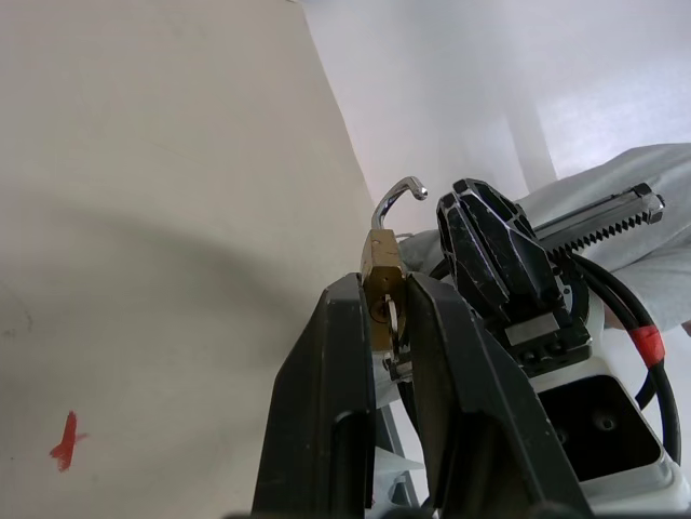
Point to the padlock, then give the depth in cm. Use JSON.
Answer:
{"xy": [381, 271], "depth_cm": 10.0}

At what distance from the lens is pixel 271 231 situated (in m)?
0.334

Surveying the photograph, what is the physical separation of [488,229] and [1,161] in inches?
6.82

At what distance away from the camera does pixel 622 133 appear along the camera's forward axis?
0.740 meters

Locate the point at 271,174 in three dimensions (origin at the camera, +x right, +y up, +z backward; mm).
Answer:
(-62, 73, -358)

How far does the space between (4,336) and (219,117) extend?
0.673 feet

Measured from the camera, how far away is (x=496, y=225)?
0.131m

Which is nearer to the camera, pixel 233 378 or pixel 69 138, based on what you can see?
pixel 69 138

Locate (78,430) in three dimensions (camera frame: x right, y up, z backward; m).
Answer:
(-0.099, -0.063, -0.156)

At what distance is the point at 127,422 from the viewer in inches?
6.87

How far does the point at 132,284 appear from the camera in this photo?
194mm

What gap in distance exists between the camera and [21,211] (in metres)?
0.156

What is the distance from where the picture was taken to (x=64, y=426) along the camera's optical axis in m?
0.151

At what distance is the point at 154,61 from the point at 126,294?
144mm

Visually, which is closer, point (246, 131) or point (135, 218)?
point (135, 218)

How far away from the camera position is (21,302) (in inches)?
5.86

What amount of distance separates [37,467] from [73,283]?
67mm

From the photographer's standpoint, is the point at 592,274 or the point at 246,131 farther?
the point at 246,131
